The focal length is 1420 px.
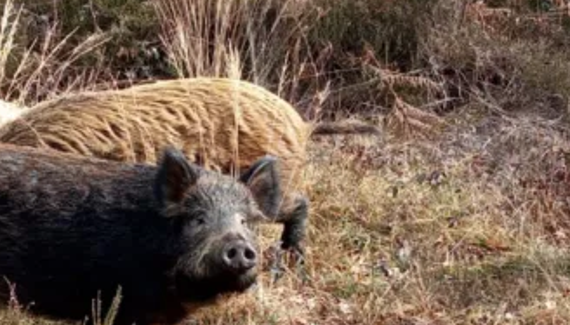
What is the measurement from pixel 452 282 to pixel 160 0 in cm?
323

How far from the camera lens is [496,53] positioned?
9.56 metres

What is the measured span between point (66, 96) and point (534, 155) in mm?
3040

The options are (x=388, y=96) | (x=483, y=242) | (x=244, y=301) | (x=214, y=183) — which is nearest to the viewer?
(x=214, y=183)

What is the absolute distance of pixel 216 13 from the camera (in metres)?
8.96

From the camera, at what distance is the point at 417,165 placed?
27.6 feet

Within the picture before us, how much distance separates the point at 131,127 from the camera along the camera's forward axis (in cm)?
654

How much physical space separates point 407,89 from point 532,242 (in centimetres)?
237

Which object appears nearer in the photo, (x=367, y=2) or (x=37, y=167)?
(x=37, y=167)

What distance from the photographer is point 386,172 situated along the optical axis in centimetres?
817

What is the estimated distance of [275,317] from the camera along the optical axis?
610cm

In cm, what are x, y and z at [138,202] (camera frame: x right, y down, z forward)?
(-54, 15, 520)

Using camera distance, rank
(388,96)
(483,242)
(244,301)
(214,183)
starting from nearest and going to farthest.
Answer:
(214,183) → (244,301) → (483,242) → (388,96)

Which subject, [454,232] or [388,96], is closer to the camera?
[454,232]

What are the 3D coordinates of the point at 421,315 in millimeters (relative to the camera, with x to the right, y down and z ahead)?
(607, 683, 6374)

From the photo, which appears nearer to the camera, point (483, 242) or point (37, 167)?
point (37, 167)

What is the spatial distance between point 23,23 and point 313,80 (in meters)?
1.98

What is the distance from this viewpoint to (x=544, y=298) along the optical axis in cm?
643

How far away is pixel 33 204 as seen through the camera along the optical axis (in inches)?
205

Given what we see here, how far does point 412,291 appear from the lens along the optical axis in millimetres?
6539

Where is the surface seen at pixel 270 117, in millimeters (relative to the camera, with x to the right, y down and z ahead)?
(-73, -220, 6940)

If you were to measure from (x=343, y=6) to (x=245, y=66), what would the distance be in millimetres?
924

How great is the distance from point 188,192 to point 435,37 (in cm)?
464
